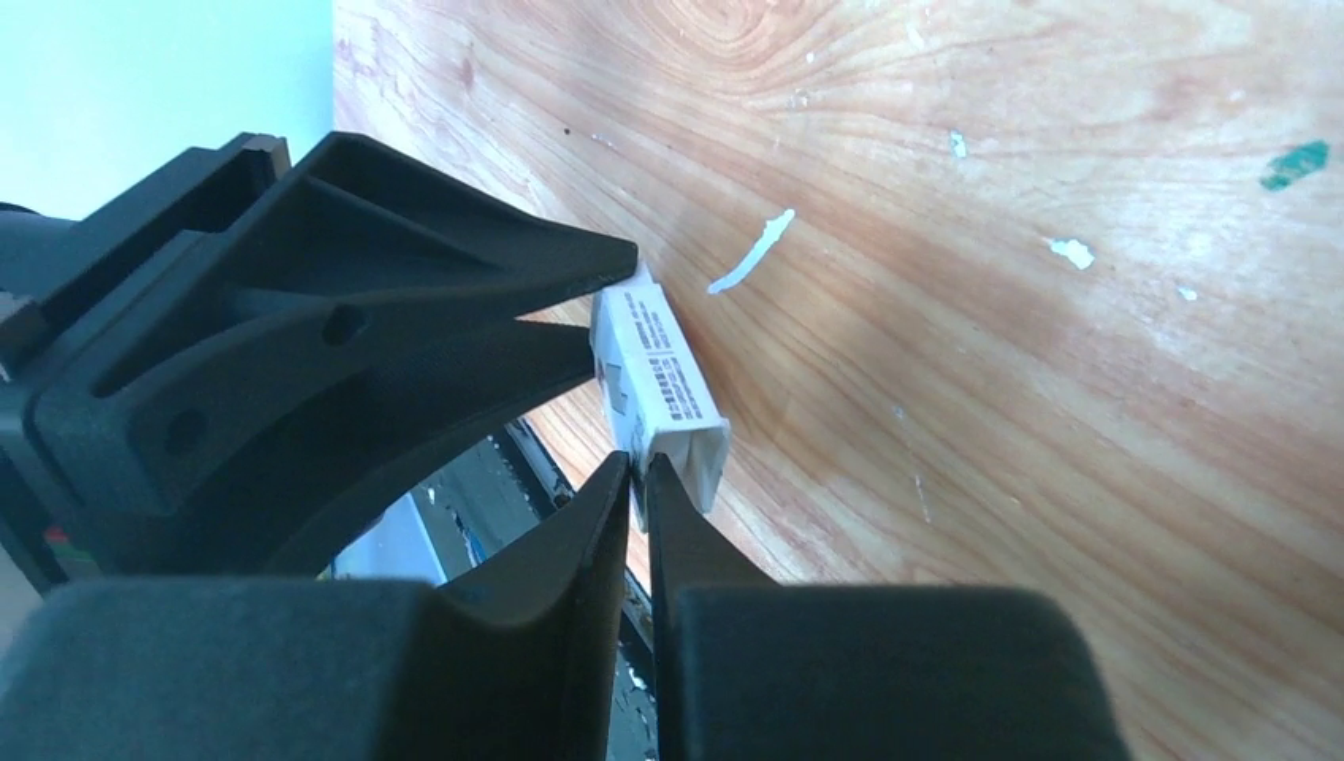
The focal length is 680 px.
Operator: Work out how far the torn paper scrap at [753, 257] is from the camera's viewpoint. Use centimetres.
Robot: about 15.6 centimetres
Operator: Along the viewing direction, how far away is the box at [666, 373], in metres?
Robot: about 0.157 metres
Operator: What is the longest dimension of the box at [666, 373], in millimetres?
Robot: about 61 millimetres
